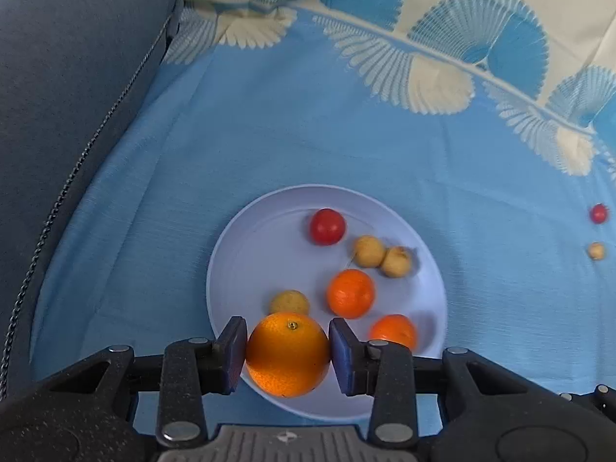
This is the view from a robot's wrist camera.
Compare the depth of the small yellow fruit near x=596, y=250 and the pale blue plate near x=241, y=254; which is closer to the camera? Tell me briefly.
the pale blue plate
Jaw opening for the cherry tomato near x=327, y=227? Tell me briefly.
Somewhere near 3.2 centimetres.
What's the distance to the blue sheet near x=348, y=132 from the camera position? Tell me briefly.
Looks like 37.9 centimetres.
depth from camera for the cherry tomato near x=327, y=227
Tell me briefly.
Close to 29.6 centimetres.
